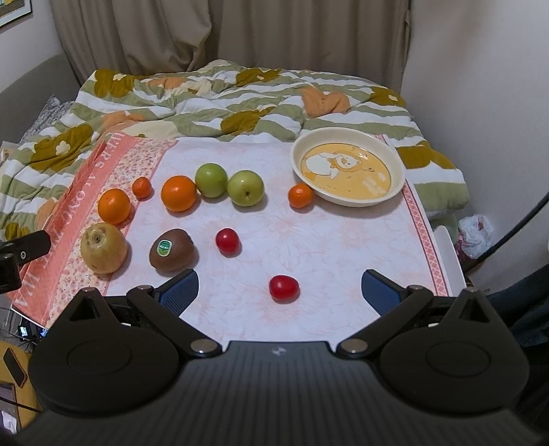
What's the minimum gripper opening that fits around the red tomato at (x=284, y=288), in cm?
About 3.6 cm, judging by the image.
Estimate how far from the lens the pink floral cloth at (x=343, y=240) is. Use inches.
Depth: 13.8 in.
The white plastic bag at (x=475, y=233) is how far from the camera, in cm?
It's 66.8 cm away.
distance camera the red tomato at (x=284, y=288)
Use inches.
Estimated at 11.1 in.
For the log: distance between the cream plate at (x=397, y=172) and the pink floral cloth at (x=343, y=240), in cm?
Straight line: 17.2 cm.
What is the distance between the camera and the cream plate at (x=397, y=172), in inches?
Roughly 16.2 in from the viewpoint.
